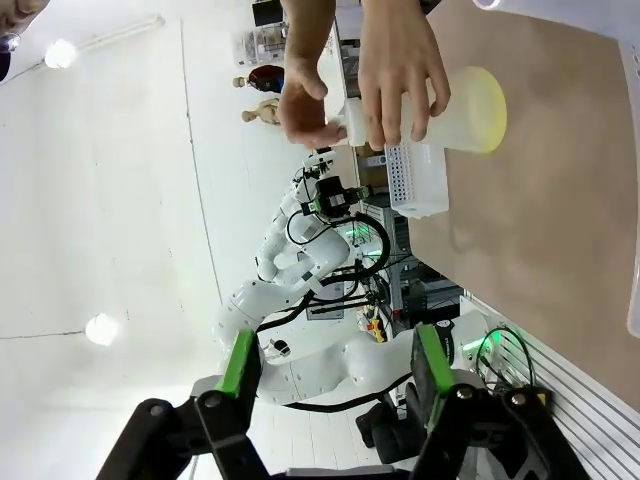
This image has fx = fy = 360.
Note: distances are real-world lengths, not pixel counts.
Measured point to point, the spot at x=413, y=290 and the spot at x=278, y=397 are 4.9 ft apart.
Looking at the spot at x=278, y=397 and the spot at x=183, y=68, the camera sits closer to the spot at x=278, y=397.
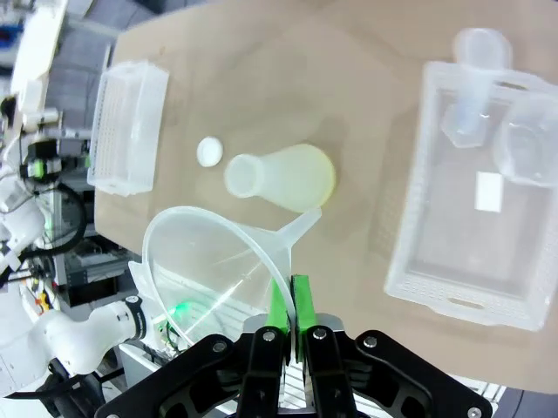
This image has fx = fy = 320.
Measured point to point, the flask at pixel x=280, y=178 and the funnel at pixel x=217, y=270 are 0.7 ft apart.
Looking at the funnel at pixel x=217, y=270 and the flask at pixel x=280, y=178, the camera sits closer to the funnel.
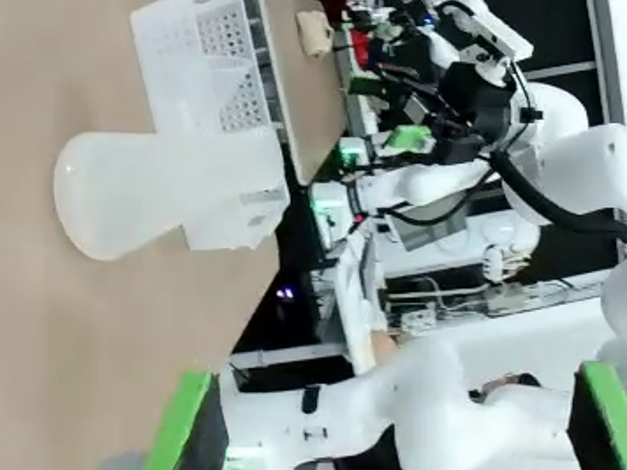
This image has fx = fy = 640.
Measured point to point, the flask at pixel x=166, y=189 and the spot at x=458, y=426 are 1.8 ft apart.
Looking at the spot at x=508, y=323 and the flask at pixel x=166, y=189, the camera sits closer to the flask at pixel x=166, y=189.
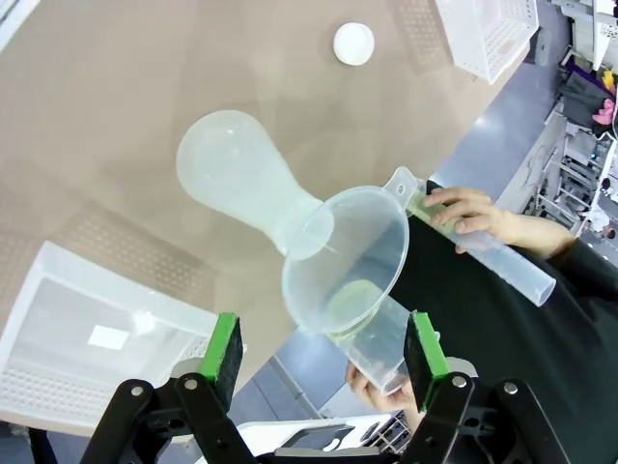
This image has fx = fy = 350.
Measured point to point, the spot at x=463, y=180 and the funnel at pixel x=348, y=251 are 9.1 ft apart.
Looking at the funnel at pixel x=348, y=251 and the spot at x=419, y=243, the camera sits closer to the funnel at pixel x=348, y=251.
